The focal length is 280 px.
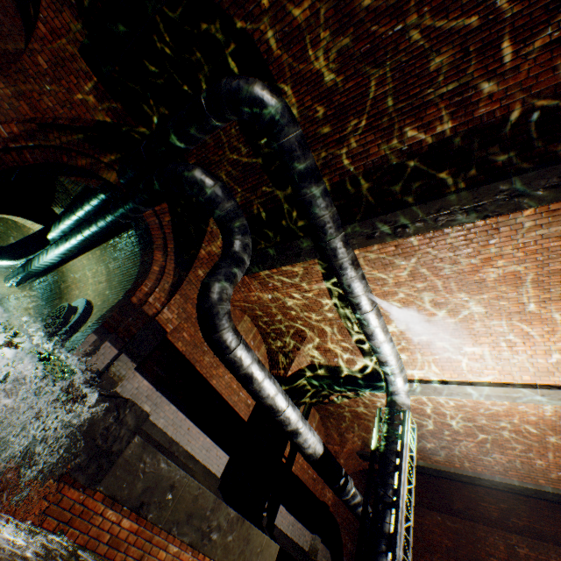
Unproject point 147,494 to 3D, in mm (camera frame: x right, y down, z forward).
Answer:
(-1865, 3010, 3939)

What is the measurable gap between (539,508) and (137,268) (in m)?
16.3

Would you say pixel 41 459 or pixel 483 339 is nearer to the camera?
pixel 41 459

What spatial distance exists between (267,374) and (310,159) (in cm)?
426

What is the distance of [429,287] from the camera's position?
614 cm

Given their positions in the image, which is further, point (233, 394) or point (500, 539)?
point (500, 539)

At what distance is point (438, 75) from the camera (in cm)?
399

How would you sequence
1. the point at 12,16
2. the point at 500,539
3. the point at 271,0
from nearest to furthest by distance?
the point at 271,0, the point at 12,16, the point at 500,539

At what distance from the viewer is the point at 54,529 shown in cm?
317

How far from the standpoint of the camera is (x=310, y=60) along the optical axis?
4453 millimetres

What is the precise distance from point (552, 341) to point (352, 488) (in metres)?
6.15

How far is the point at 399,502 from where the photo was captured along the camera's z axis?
5520mm

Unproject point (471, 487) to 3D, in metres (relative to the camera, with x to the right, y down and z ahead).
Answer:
(7.41, 8.05, 10.90)

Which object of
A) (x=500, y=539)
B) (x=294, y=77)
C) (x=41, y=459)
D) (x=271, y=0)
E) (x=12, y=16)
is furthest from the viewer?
(x=500, y=539)

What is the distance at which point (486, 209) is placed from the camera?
4383 millimetres

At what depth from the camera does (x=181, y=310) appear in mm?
7176

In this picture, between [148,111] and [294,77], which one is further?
[148,111]

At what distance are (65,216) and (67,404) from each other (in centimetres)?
773

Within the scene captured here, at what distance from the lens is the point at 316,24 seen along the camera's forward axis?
13.6 feet

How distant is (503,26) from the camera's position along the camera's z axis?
3492 mm

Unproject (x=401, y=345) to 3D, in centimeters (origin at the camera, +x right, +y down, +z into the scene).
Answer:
(323, 174, 746)

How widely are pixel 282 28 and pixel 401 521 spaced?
8.78 meters

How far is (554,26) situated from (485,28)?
0.72 metres
